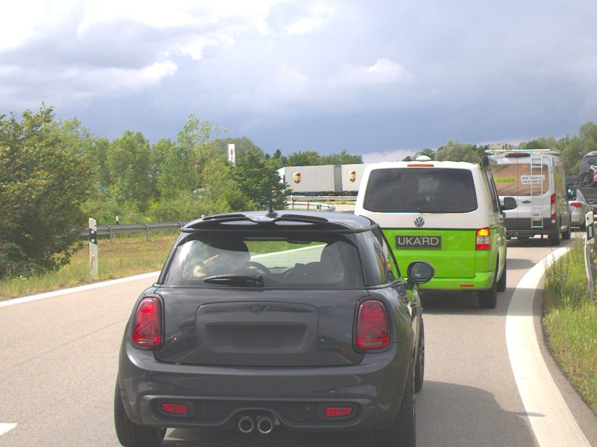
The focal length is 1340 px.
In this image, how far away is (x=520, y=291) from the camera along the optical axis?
2044 centimetres

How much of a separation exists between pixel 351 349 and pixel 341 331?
0.37 ft

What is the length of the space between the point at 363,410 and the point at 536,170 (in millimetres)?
28300

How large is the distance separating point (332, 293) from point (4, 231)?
24545mm

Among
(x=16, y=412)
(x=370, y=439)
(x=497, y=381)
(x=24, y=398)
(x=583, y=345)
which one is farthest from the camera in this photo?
(x=583, y=345)

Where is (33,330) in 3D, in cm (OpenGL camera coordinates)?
(-300, -120, -1521)

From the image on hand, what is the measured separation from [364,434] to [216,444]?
1300mm

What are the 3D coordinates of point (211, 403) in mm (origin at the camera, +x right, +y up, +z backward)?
(-468, -961, -7214)

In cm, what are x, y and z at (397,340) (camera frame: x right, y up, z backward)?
(54, -64, -736)

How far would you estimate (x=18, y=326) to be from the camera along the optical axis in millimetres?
15559

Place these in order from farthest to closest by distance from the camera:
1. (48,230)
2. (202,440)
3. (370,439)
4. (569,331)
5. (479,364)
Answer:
1. (48,230)
2. (569,331)
3. (479,364)
4. (202,440)
5. (370,439)

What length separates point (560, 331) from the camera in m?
14.9

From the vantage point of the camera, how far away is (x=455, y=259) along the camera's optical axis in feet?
54.9

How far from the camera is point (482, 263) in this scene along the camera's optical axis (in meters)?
16.7

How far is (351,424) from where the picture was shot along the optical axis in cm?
709

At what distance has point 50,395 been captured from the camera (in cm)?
1021

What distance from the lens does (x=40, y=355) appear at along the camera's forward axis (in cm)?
1261

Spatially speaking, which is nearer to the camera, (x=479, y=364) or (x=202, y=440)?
(x=202, y=440)

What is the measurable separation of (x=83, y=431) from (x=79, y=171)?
25953mm

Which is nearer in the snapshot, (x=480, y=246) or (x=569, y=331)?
(x=569, y=331)

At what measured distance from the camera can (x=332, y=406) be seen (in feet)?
23.5

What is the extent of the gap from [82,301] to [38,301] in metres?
0.68

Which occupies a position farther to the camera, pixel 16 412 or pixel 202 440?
pixel 16 412
